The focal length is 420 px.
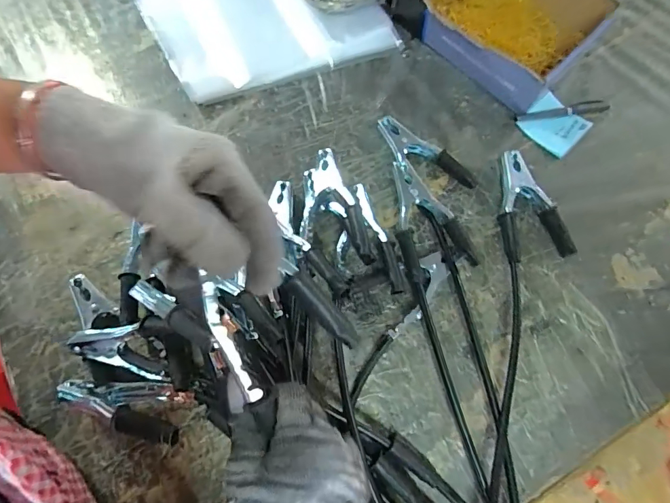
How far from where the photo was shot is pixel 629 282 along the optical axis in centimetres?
50.1

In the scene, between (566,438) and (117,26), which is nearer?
(566,438)

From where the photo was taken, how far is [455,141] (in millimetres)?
556

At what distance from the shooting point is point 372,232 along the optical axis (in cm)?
51.1

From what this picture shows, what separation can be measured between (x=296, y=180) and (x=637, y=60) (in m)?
0.530

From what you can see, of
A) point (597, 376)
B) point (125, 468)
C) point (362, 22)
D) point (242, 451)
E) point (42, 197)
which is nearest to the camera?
point (242, 451)

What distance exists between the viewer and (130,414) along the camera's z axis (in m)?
0.371

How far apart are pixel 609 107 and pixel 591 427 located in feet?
1.385

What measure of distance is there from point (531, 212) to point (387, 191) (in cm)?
18.2

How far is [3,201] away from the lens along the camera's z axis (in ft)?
1.714

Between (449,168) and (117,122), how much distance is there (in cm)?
40.7

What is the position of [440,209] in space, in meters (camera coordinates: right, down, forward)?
(0.123, -0.050, 0.487)

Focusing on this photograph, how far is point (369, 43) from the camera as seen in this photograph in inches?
23.67

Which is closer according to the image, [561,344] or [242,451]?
[242,451]

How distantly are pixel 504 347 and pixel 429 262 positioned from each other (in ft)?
0.428

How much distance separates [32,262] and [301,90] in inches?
15.80

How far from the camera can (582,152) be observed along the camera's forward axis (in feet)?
1.810

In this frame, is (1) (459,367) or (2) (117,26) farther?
(2) (117,26)

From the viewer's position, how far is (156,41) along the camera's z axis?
60.0cm

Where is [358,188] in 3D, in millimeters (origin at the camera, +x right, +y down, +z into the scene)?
(30, -79, 521)

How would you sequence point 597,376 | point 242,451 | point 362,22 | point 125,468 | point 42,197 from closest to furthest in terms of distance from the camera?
point 242,451, point 125,468, point 597,376, point 42,197, point 362,22

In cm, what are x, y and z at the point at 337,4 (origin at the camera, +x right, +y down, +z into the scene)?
(0.4, -34.7, 58.6)

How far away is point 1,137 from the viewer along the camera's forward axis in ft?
0.796
